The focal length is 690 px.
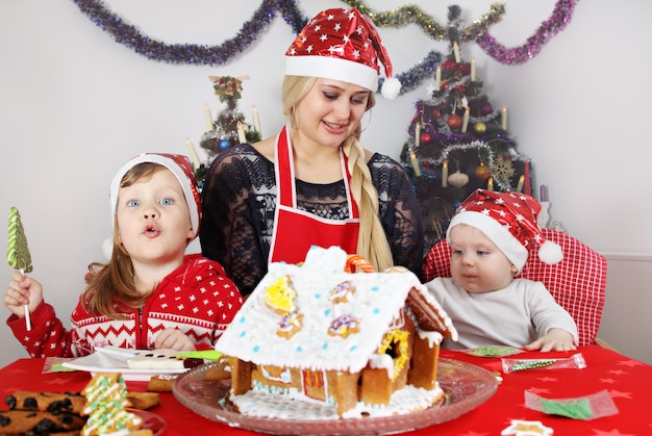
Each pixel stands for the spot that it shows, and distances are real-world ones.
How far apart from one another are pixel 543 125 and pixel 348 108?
2.42 m

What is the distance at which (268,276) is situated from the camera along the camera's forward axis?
1035mm

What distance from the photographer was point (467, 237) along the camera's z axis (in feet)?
6.65

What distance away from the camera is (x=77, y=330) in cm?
169

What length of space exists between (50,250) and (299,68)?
7.73 ft

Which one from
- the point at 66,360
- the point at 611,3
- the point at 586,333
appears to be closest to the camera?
the point at 66,360

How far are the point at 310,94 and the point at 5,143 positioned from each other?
90.5 inches

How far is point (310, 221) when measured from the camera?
212cm

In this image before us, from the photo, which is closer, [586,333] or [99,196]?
[586,333]

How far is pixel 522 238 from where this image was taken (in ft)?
6.61

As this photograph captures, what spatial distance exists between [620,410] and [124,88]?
362cm

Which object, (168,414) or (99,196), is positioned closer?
(168,414)

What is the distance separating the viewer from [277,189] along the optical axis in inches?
85.3

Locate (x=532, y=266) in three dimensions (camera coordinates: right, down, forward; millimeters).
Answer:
(636, 151, 2115)

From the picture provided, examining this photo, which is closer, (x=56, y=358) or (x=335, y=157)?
(x=56, y=358)

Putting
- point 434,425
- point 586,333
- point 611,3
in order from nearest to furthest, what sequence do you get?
point 434,425 → point 586,333 → point 611,3

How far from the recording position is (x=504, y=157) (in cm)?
424

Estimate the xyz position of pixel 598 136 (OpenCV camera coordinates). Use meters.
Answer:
(1.44, -0.43, 3.64)

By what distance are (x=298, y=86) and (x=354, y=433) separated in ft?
4.87

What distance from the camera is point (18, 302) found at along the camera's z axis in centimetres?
160

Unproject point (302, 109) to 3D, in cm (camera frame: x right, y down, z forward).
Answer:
(-7, -34, 216)

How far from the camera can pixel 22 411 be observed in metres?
0.86

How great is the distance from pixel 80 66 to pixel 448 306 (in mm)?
2806
